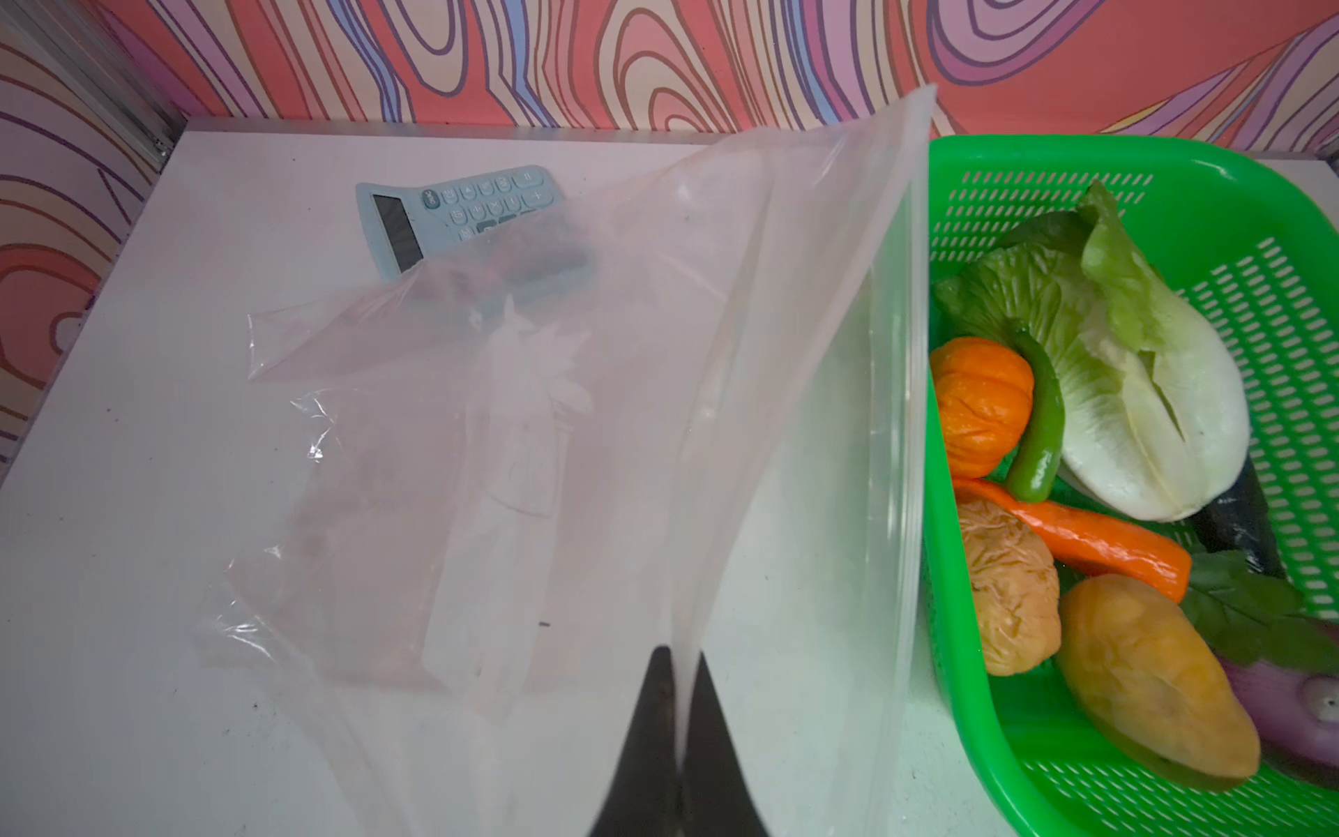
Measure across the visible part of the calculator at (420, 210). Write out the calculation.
Physical size ~ 12.6 cm
Opposite edges: (366, 237), (511, 168)
Apparent size = sqrt((511 - 366)**2 + (237 - 168)**2) = 161 px
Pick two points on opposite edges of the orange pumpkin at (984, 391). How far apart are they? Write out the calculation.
Physical size ~ 7.3 cm
Opposite edges: (975, 338), (998, 464)
Apparent size = sqrt((998 - 975)**2 + (464 - 338)**2) = 128 px
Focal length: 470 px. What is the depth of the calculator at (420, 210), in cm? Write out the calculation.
Depth = focal length * physical size / apparent size = 470 * 12.6 / 161 = 36.8 cm
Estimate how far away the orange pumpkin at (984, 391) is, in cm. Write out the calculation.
Depth = focal length * physical size / apparent size = 470 * 7.3 / 128 = 26.8 cm
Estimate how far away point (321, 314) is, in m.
0.348
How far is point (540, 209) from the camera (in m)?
0.375
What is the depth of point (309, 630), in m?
0.269
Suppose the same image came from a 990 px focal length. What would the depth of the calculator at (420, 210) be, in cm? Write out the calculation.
Depth = focal length * physical size / apparent size = 990 * 12.6 / 161 = 77.5 cm
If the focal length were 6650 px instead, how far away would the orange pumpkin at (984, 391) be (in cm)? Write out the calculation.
Depth = focal length * physical size / apparent size = 6650 * 7.3 / 128 = 379.3 cm
